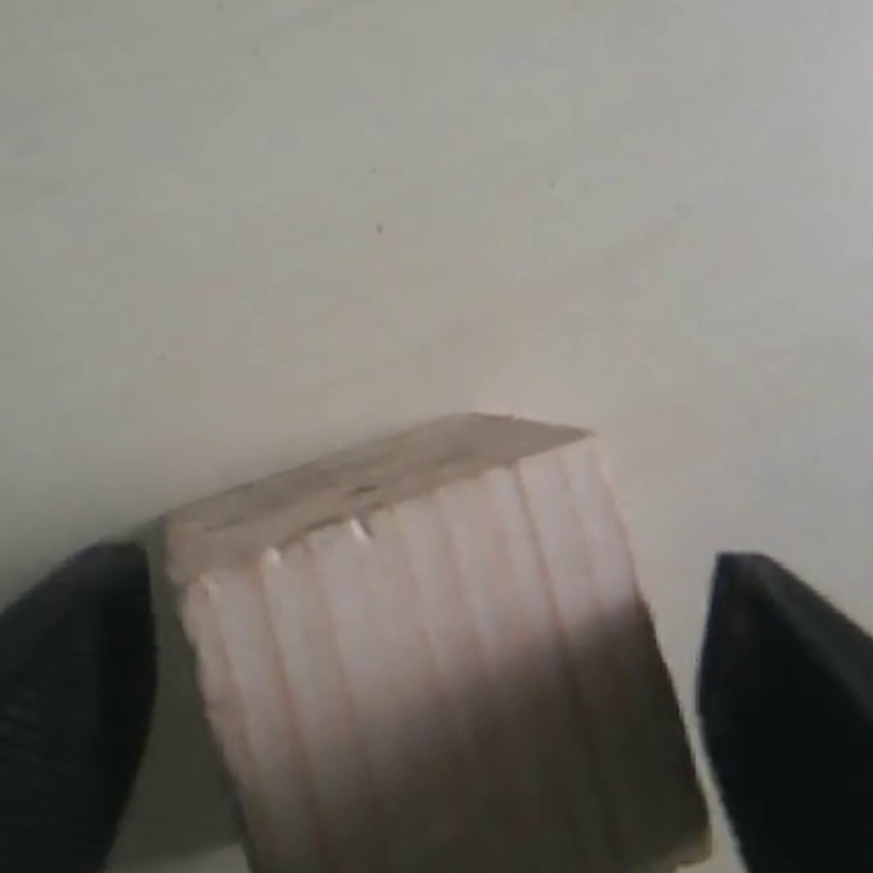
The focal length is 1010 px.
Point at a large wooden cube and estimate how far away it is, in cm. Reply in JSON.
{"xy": [440, 698], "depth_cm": 10.5}
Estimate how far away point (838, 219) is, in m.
0.173
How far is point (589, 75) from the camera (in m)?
0.162
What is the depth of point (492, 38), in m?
0.158
